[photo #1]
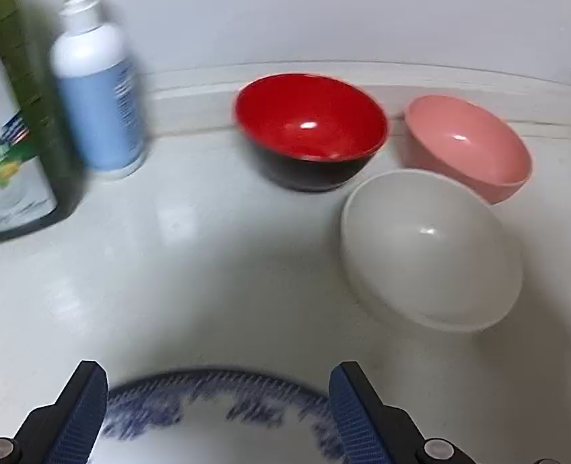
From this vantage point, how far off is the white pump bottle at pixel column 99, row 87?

256 millimetres.

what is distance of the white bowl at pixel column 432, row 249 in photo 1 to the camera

304 millimetres.

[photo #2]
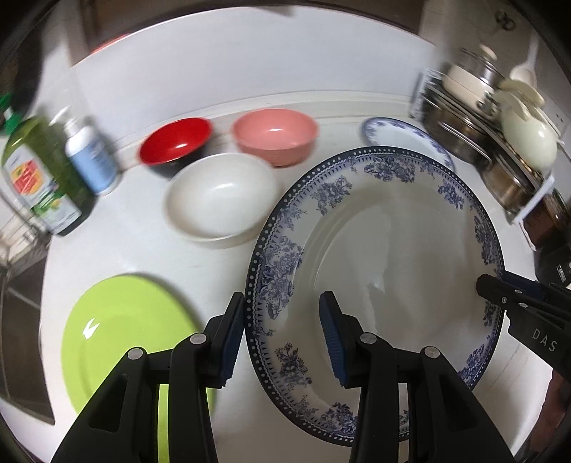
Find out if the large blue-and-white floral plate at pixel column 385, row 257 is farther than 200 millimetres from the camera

Nope.

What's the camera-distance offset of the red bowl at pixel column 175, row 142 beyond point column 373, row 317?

174 millimetres.

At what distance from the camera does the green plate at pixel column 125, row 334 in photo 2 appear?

180 millimetres.

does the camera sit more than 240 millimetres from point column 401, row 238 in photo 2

Nope.

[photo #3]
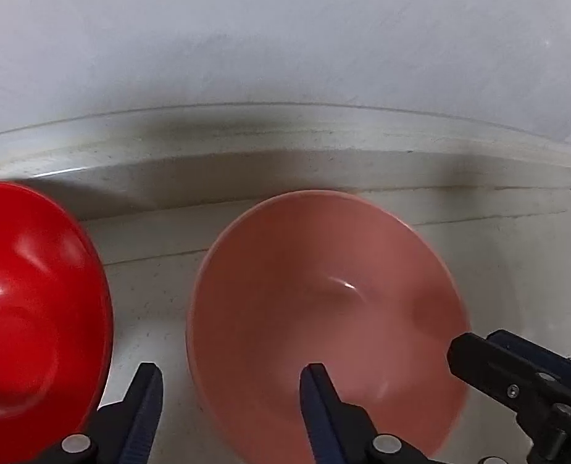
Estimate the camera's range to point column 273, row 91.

171 millimetres.

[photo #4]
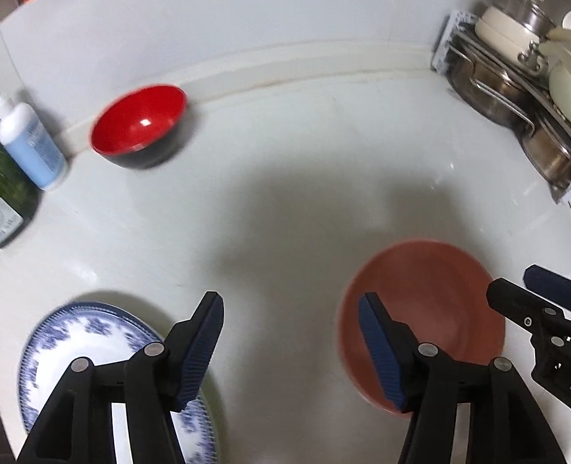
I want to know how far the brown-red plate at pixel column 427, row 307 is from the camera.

187 millimetres.

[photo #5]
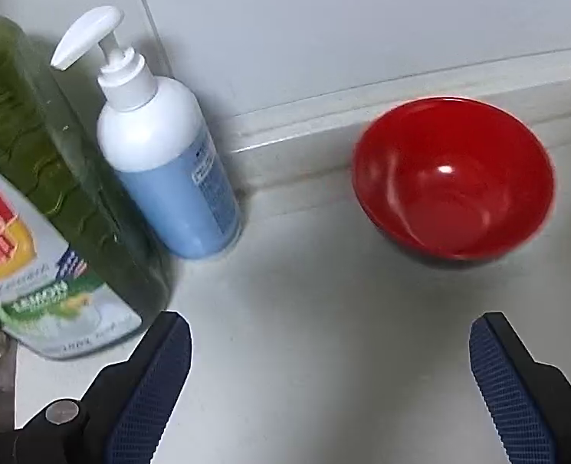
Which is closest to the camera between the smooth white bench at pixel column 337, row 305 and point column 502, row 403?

Point column 502, row 403.

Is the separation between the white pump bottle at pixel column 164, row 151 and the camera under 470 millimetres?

Yep.

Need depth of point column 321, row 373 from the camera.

265 millimetres.

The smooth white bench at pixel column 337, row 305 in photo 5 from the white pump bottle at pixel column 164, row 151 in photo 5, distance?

139 millimetres.

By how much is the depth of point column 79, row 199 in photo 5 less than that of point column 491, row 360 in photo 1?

46 millimetres.

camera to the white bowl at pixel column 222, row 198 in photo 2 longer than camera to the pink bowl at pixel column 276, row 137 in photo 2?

Nope.

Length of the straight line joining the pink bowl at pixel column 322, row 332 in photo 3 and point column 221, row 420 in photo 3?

74 millimetres.

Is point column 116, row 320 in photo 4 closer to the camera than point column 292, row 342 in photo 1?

Yep.

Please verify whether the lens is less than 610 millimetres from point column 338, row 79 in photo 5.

Yep.

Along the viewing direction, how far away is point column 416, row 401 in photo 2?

50 millimetres.

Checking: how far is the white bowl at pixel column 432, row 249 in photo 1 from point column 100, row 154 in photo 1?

268 millimetres.

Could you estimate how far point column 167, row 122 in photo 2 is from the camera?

304 millimetres.

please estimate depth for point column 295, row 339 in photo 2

114 millimetres.

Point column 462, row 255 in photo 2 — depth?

135 millimetres.

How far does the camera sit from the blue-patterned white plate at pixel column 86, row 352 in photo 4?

180 millimetres.

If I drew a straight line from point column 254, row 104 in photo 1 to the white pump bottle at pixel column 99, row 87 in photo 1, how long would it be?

123 millimetres.

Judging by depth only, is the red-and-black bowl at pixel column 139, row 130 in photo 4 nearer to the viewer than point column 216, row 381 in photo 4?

Nope.

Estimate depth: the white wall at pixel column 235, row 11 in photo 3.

126 millimetres.

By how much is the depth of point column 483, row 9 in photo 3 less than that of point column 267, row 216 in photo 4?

116 millimetres.

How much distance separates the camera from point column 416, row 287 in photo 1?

286 millimetres.

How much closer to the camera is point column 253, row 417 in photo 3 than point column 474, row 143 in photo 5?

144 millimetres.

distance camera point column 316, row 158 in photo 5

331 millimetres.

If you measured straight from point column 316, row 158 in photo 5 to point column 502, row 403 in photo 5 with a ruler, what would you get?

262 millimetres.

